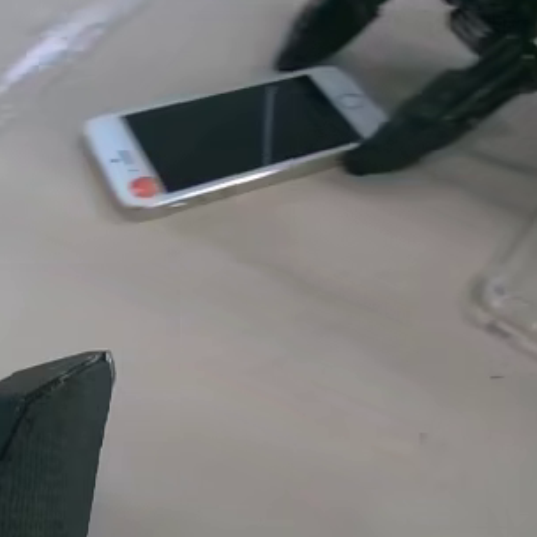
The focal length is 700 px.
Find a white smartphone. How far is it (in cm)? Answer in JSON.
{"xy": [212, 145], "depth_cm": 27.3}
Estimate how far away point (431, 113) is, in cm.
26.3
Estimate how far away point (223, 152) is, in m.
0.270
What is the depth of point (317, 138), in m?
0.280
